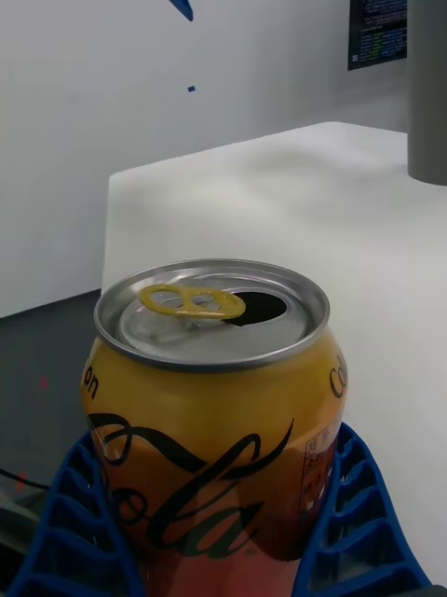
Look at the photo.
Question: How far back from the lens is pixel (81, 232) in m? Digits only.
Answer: 1.88

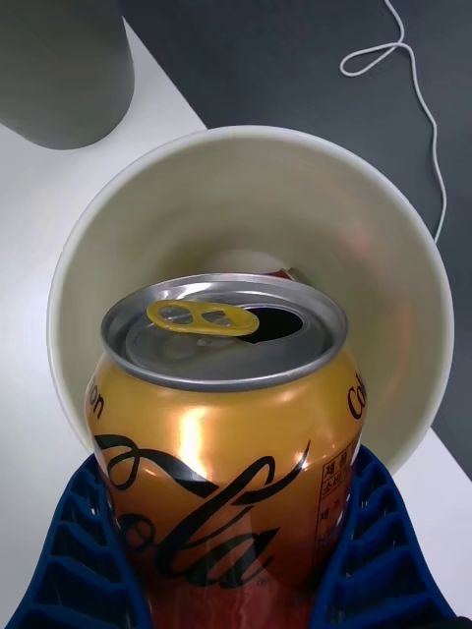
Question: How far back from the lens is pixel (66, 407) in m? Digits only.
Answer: 0.19

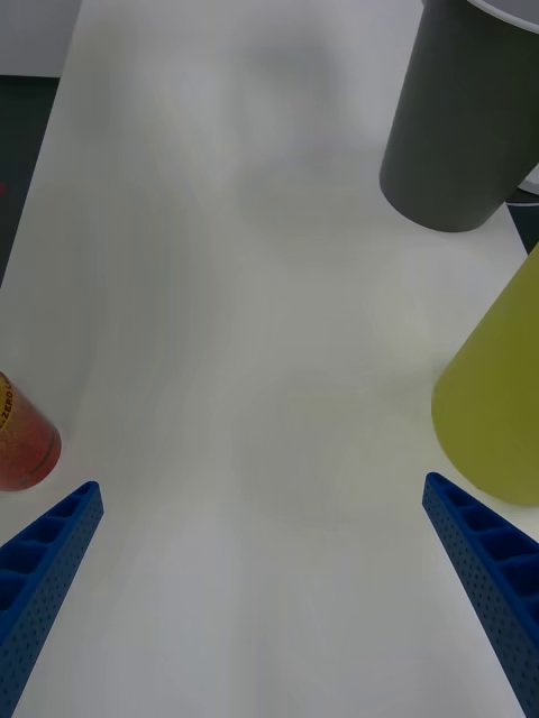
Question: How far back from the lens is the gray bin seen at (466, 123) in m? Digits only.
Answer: 0.43

